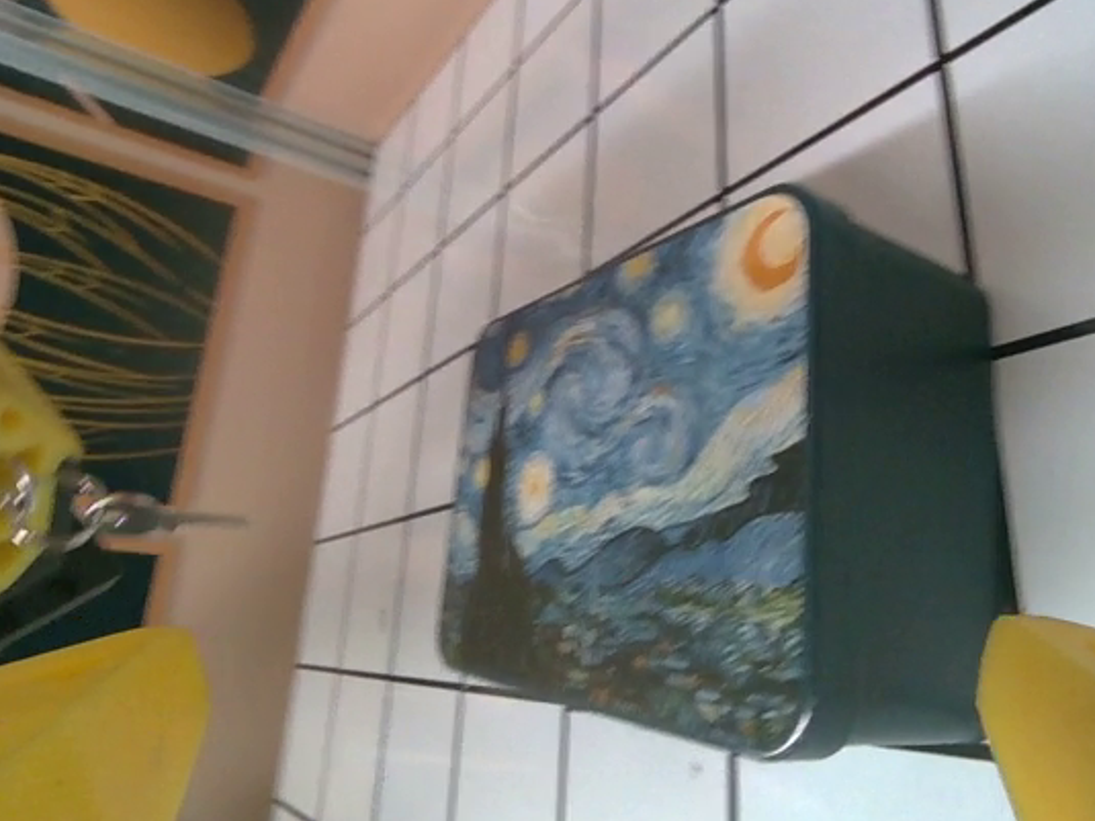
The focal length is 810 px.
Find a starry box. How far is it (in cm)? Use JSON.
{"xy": [729, 533], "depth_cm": 18.2}
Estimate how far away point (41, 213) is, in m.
0.722
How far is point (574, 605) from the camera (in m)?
0.226
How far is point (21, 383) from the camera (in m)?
0.160
